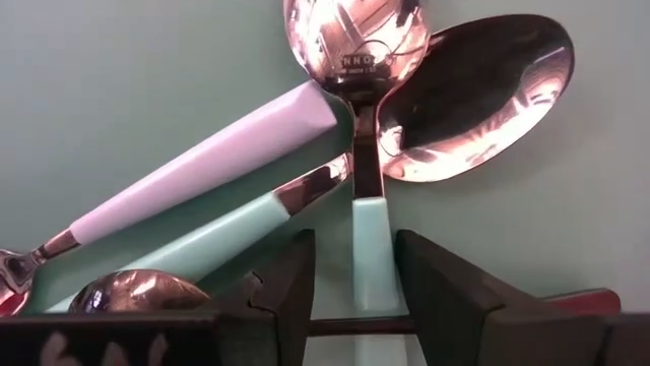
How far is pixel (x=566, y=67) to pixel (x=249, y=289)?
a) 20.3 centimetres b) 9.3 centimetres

b) 9.3 centimetres

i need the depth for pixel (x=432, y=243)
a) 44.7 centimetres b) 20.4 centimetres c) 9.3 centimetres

c) 9.3 centimetres

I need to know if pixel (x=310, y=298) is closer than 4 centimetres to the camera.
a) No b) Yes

a) No

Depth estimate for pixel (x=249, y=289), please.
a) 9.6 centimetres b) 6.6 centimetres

b) 6.6 centimetres

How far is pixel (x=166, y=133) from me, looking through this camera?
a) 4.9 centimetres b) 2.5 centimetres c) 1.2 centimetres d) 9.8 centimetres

d) 9.8 centimetres

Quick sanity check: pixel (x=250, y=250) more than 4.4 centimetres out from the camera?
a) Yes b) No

a) Yes

